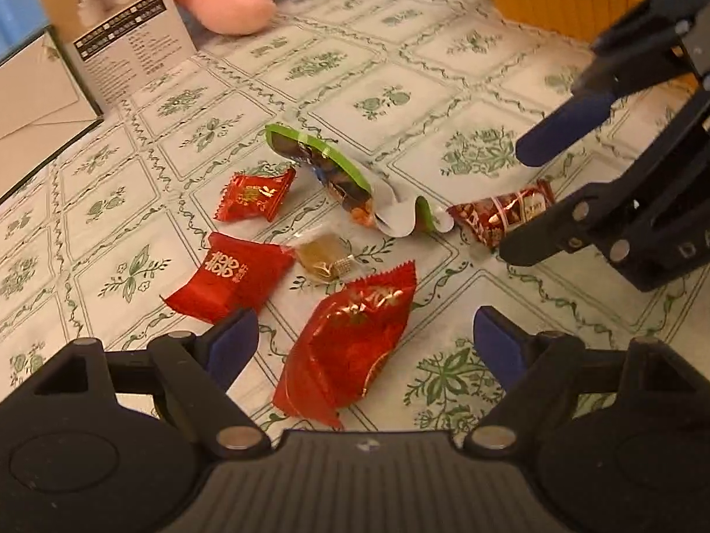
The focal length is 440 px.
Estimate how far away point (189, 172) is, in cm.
28.5
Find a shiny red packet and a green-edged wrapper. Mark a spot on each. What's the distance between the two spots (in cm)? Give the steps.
Shiny red packet: pixel (350, 352), depth ≈ 14.5 cm
Green-edged wrapper: pixel (343, 180), depth ≈ 21.1 cm
Difference across the image ≈ 6.3 cm
Depth difference = 21.1 - 14.5 = 6.6 cm
Distance = sqrt(difference across the image^2 + depth difference^2) = sqrt(6.3^2 + 6.6^2) = 9.1 cm
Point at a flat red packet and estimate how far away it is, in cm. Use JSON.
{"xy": [227, 274], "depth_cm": 18.4}
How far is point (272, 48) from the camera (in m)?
0.395
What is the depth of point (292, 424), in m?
0.157
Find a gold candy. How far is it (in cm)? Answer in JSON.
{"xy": [323, 256], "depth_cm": 19.8}
